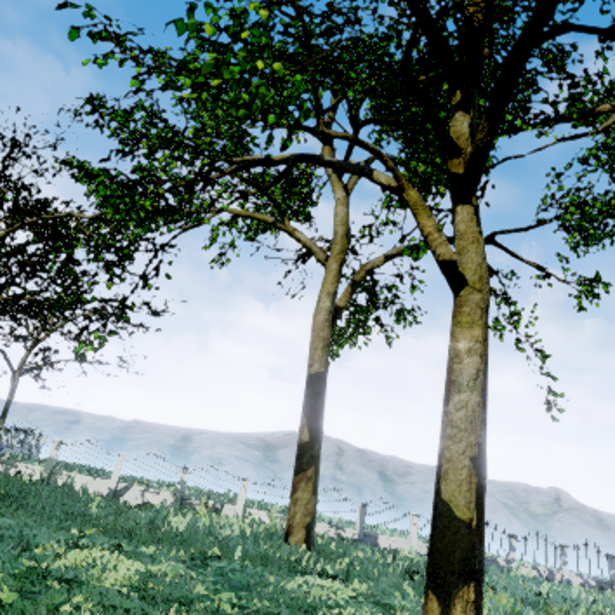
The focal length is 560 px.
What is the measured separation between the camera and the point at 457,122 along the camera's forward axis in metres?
11.0

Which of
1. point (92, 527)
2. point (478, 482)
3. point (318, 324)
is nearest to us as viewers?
point (478, 482)

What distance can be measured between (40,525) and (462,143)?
594 inches

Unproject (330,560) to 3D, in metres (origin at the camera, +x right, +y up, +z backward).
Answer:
(0.89, -8.53, -20.90)

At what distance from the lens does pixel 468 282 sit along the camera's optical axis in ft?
31.3

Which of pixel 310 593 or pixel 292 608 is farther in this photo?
pixel 310 593

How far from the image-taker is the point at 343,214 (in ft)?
85.4

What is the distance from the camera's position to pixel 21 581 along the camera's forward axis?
10.2m

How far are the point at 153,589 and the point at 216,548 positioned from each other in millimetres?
6539

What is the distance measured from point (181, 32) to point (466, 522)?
7.21 meters

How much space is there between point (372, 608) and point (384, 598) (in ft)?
6.78

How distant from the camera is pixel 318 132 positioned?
9.63m

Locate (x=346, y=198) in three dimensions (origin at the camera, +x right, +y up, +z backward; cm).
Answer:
(197, 546, -2653)

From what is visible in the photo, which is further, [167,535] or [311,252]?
[311,252]

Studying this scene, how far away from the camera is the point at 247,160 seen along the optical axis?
1451 cm

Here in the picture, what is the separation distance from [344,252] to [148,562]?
49.7ft

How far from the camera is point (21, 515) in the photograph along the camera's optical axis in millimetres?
17507

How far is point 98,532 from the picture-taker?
59.0 ft

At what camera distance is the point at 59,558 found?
1304 cm

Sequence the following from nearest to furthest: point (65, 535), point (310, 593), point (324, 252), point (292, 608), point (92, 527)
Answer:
point (292, 608)
point (310, 593)
point (65, 535)
point (92, 527)
point (324, 252)

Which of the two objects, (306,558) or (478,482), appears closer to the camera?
(478,482)

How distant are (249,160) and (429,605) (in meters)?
10.7

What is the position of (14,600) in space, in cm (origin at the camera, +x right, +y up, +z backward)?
(-422, -412, -893)
